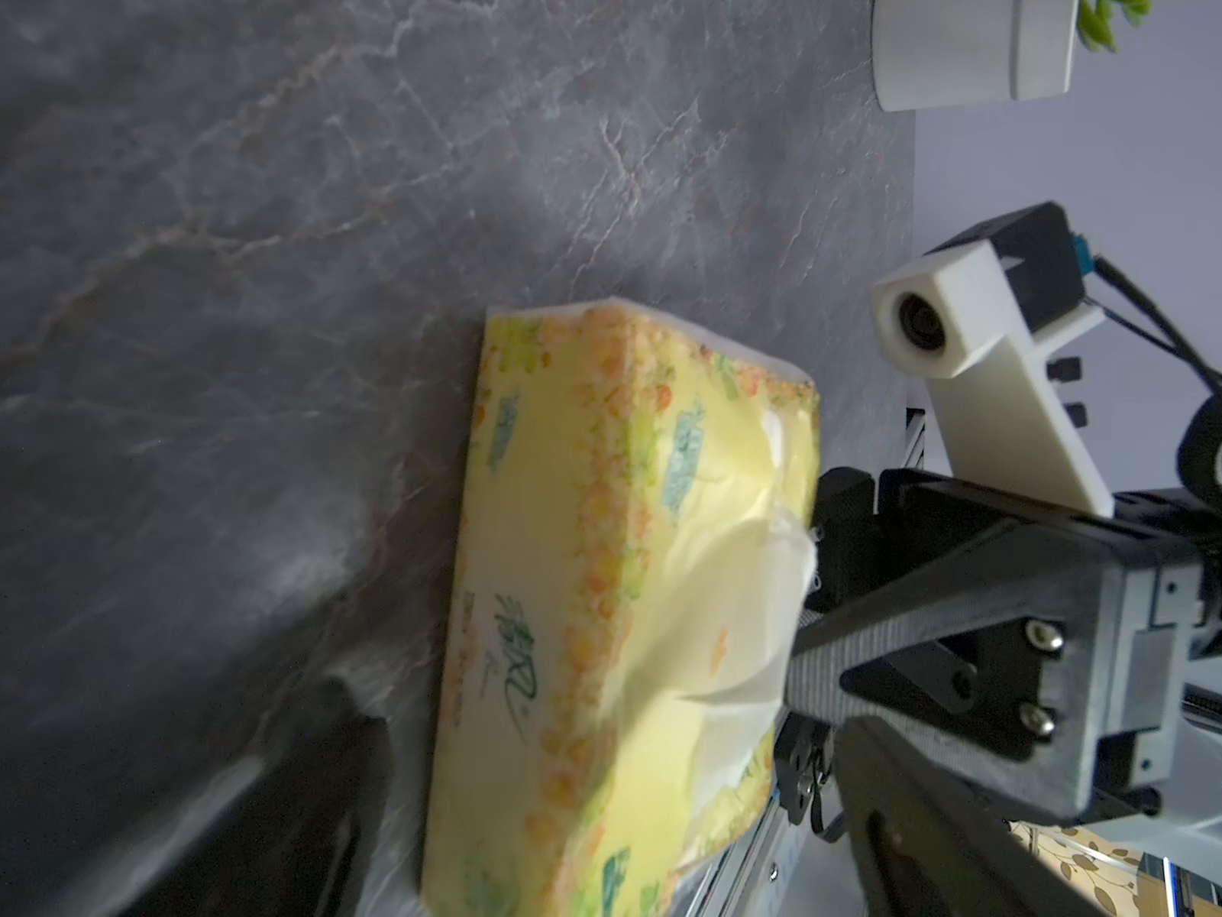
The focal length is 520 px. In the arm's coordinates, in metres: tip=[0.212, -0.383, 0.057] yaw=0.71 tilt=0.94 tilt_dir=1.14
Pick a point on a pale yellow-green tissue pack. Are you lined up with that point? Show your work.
Pale yellow-green tissue pack: at (635, 558)
Where the gripper would land, going straight down: (605, 743)
Gap right in the image ≈ -0.001 m
Gap up in the image ≈ 0.035 m
Image right, in the arm's axes = (cos(yaw), sin(yaw)) = (cos(0.71), sin(0.71)) = (0.758, 0.652)
Image up, in the arm's axes = (-sin(yaw), cos(yaw)) = (-0.652, 0.758)
Move = gap right × image right + gap up × image up = -0.001 × (0.758, 0.652) + 0.035 × (-0.652, 0.758) = (-0.024, 0.026) m
Target = tip + move = (0.212, -0.383) + (-0.024, 0.026) = (0.188, -0.357) m
Distance to move = √((-0.024)² + 0.026²) = 0.035 m
Lined up (within 0.02 m)? 0.035 ≥ 0.02, so no
